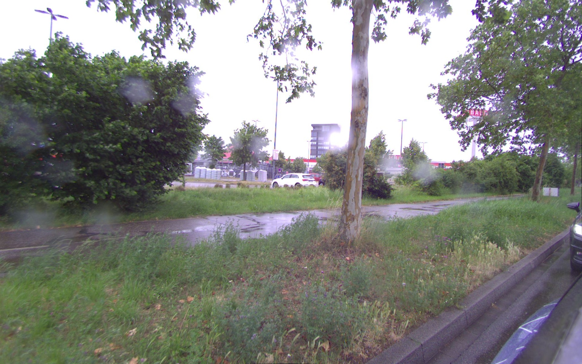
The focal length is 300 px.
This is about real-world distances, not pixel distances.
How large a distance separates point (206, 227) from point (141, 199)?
12.2 ft

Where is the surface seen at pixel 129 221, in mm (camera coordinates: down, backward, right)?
(1126, -8110, -4248)

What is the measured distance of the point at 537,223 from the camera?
29.2 feet

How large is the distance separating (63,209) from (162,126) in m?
3.87

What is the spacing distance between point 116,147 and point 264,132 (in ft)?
96.5

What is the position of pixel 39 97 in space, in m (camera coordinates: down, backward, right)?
(-1.89, -7.32, -6.03)

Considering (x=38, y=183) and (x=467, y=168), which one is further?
(x=467, y=168)

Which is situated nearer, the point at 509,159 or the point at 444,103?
the point at 444,103

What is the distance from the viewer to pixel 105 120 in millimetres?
9231

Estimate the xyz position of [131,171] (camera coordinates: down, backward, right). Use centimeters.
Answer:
(-19, -836, -433)

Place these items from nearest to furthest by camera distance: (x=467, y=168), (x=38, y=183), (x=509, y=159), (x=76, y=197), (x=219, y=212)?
(x=38, y=183) < (x=76, y=197) < (x=219, y=212) < (x=467, y=168) < (x=509, y=159)

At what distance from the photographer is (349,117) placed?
503cm

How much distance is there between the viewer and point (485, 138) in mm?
15728

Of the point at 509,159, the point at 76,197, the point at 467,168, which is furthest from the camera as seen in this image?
the point at 509,159

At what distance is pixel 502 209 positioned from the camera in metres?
10.6

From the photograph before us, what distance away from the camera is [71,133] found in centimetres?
782

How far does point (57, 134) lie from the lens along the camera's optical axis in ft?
31.6

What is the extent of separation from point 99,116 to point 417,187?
21.2 meters

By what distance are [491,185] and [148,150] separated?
32102 millimetres

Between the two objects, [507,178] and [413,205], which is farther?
[507,178]

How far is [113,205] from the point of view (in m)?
9.01

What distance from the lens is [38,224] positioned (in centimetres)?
726

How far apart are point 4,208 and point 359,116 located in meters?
8.79
